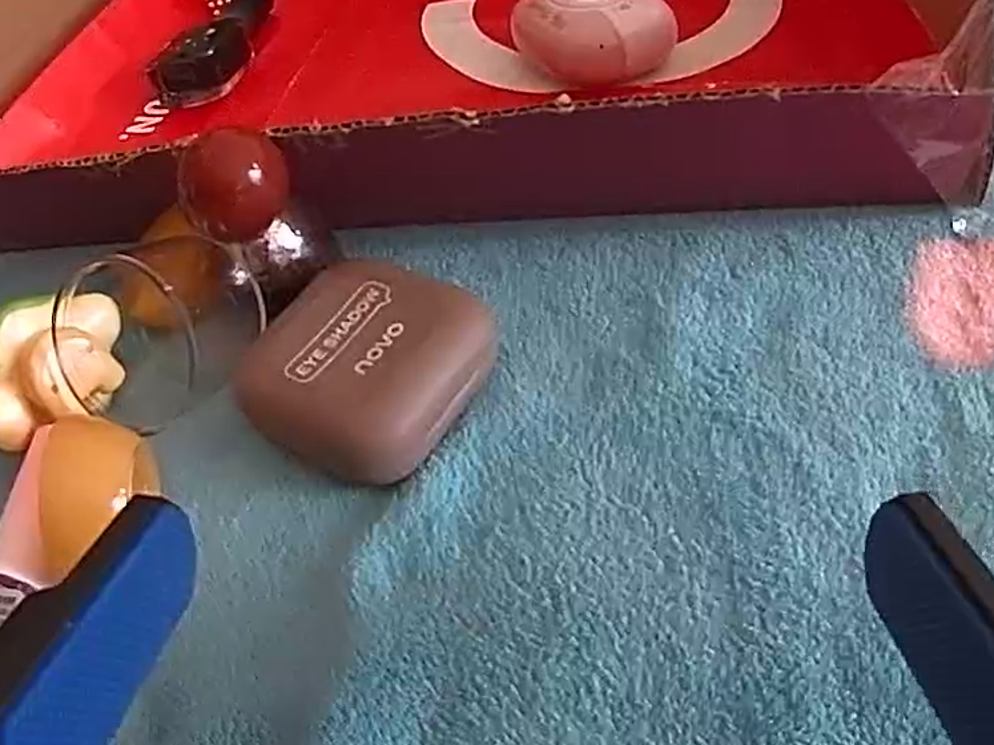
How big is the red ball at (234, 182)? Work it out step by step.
True span: about 2.5 cm
Opposite edges: (234, 128), (234, 241)
Apparent span = 241 - 128 = 113 px
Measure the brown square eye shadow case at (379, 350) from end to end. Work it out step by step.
True span: about 4.7 cm
Opposite edges: (295, 454), (436, 281)
Apparent span = sqrt((436 - 295)^2 + (454 - 281)^2) = 223 px
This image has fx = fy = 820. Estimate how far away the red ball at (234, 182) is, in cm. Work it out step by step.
Depth = focal length * true span / apparent span = 820 * 2.5 / 113 = 18.1 cm
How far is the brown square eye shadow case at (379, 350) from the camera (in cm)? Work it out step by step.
Depth = focal length * true span / apparent span = 820 * 4.7 / 223 = 17.3 cm
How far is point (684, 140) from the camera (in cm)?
17.8
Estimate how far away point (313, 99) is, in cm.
27.1
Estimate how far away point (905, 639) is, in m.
0.090
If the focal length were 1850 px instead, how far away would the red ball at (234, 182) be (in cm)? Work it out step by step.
Depth = focal length * true span / apparent span = 1850 * 2.5 / 113 = 40.9 cm
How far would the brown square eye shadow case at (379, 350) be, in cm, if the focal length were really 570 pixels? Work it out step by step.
Depth = focal length * true span / apparent span = 570 * 4.7 / 223 = 12.0 cm
